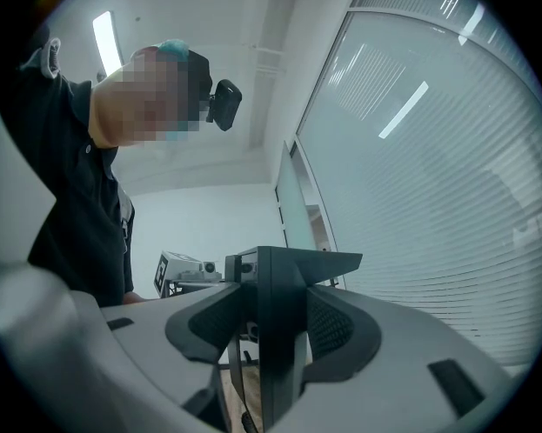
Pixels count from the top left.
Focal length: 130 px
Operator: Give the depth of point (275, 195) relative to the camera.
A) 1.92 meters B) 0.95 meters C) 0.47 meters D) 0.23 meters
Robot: A
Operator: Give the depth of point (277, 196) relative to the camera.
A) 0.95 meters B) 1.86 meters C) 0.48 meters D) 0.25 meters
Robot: B
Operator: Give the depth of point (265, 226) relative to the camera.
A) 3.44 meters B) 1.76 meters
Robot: B
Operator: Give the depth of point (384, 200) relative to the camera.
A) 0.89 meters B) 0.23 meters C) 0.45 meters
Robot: C
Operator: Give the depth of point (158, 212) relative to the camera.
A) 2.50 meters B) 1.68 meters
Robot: B
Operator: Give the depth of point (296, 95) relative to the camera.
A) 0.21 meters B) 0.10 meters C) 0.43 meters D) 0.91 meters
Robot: D
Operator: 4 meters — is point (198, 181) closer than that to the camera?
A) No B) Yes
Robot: B
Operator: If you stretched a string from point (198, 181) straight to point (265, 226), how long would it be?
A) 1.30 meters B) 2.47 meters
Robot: A
